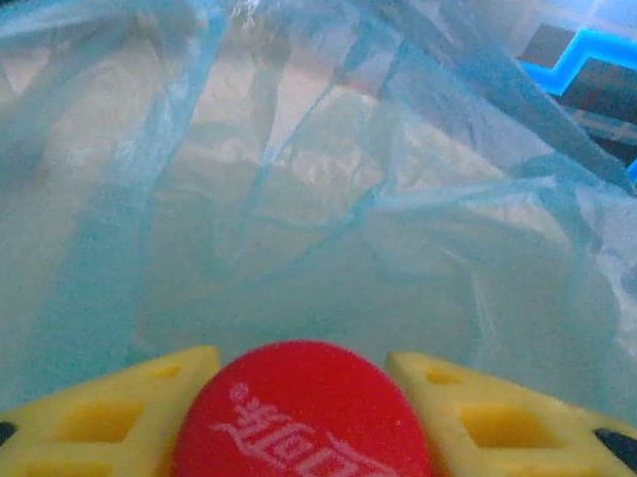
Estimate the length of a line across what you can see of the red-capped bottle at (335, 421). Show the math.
Real size ≈ 3.0 cm
Endpoints: (186, 421), (417, 421)
Size in pixels = 417 - 186 = 231 px
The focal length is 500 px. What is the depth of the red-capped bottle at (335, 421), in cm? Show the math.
Depth = focal length × real size / size in pixels = 500 × 3.0 / 231 = 6.5 cm
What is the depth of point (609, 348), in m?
0.152
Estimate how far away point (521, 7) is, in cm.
31.7
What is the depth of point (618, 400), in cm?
14.5
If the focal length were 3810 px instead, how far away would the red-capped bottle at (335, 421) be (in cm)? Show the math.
Depth = focal length × real size / size in pixels = 3810 × 3.0 / 231 = 49.5 cm
